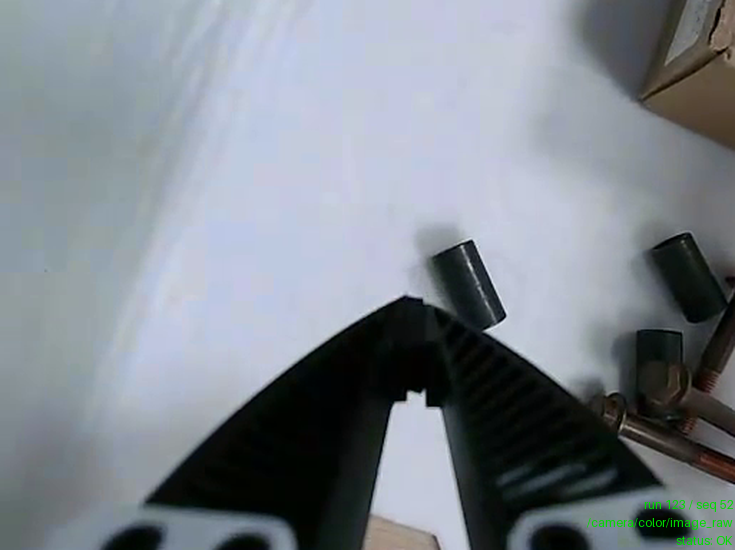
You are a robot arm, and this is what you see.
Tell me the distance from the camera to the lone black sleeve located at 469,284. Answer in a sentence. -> The z-distance from the camera to the lone black sleeve located at 469,284 is 0.243 metres.
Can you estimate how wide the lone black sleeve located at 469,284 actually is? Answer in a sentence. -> Side to side, the width of the lone black sleeve located at 469,284 is about 0.016 metres.
